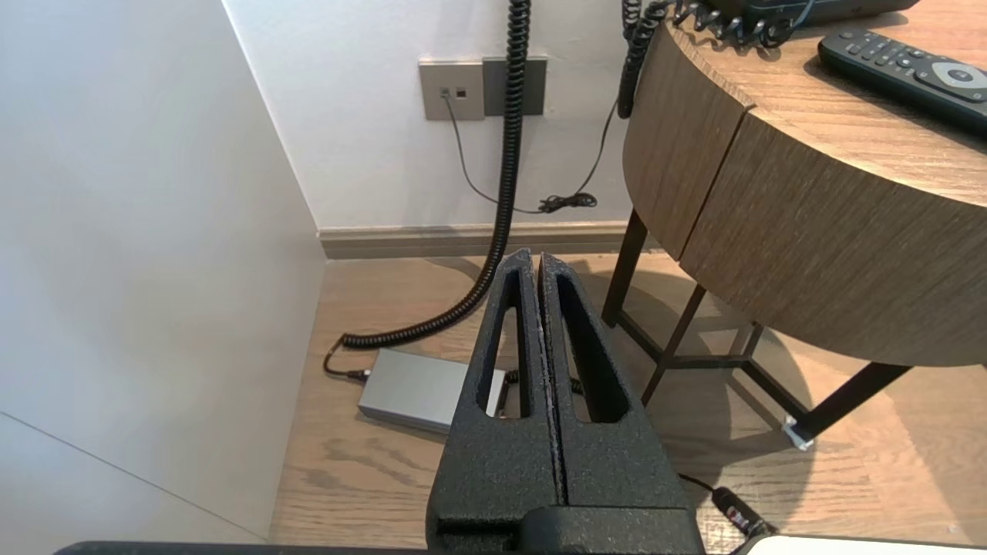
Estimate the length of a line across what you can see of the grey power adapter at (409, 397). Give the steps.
Physical size ~ 11.2 cm
Edges: (404, 424), (419, 355)
Apparent size = sqrt((419 - 404)**2 + (424 - 355)**2) = 71 px
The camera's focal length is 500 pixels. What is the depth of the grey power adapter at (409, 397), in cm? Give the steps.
Distance from the camera = focal length * physical size / apparent size = 500 * 11.2 / 71 = 78.9 cm
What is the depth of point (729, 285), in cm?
40.2
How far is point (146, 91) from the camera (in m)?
0.475
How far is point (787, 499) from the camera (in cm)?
74.2
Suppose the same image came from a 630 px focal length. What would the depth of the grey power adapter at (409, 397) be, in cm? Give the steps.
Distance from the camera = focal length * physical size / apparent size = 630 * 11.2 / 71 = 99.4 cm
